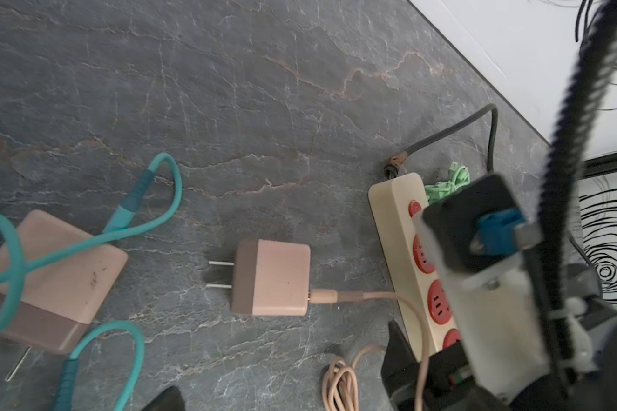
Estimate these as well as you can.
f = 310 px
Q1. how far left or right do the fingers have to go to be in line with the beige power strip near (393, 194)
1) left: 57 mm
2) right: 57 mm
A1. 2) right: 57 mm

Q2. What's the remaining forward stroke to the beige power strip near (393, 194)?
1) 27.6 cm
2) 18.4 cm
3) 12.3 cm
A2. 2) 18.4 cm

